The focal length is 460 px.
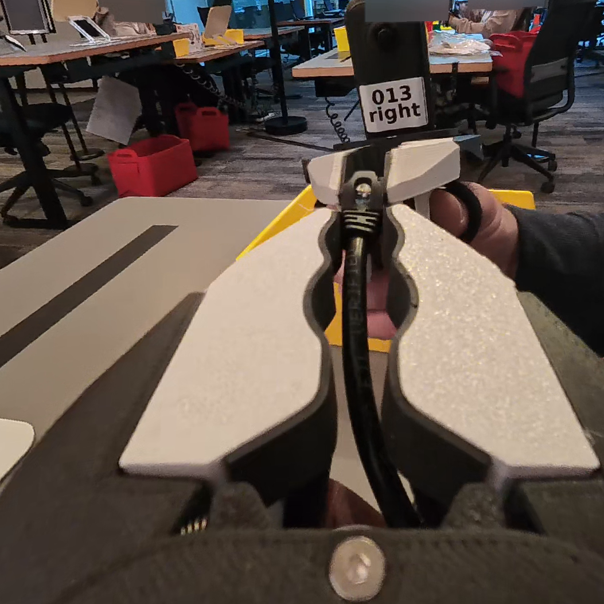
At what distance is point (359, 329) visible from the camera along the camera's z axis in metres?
0.12

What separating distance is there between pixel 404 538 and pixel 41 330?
2.031 ft

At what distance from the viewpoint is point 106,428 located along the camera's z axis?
0.07 metres

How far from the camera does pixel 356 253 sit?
12.8 cm

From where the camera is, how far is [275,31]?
11.815ft

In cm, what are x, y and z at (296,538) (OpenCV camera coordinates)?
(0.0, 2.6, 5.5)

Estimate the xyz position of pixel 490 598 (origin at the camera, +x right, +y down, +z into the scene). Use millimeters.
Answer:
(19, 30, 49)

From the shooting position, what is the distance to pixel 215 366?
8.2 centimetres

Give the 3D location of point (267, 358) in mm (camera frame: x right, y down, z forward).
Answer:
(-5, 9, 82)

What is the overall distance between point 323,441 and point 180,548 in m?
0.03

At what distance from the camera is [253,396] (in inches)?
2.99

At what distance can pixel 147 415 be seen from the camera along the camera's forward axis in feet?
0.25

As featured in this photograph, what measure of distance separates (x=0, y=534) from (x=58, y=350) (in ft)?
1.77

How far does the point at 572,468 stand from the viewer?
0.06m

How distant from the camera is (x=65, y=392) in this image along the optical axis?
0.50 meters
